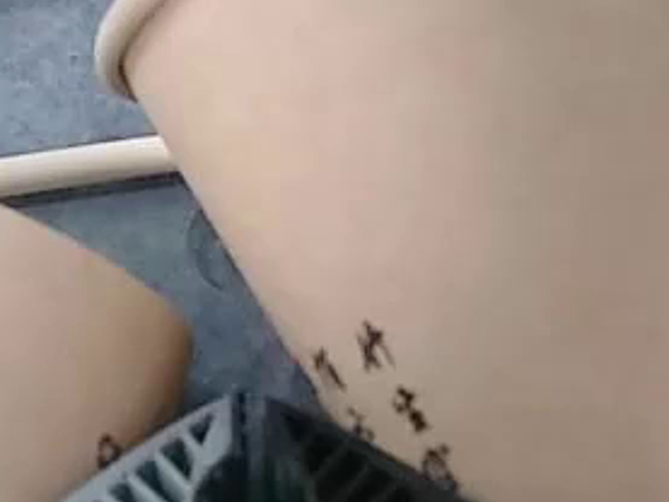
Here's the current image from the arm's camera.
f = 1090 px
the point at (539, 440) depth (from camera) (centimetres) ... 9.9
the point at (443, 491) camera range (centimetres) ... 10.6
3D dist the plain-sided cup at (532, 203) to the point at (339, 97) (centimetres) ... 2.0
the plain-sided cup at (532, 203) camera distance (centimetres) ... 9.7
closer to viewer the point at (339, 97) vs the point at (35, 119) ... point at (339, 97)
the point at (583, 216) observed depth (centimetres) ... 9.6
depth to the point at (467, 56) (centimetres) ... 9.6
